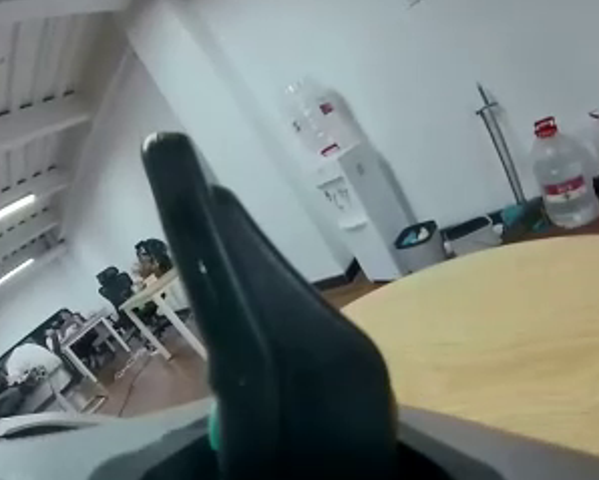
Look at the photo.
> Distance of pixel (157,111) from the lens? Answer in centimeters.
226.2cm
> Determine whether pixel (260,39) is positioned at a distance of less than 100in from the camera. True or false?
true
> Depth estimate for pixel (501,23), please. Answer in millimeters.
1072mm
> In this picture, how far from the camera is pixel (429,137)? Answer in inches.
59.9in
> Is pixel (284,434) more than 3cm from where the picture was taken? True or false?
true
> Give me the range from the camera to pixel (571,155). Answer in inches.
42.4in
